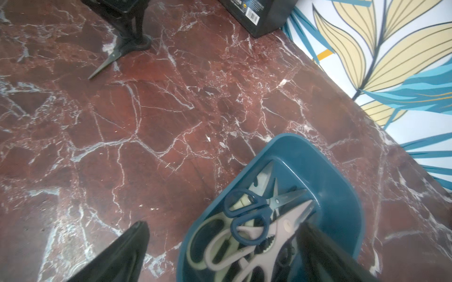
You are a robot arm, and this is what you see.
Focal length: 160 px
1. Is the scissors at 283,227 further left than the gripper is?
no
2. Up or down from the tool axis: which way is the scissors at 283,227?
Down.
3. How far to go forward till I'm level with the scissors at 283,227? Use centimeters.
8.8 cm.
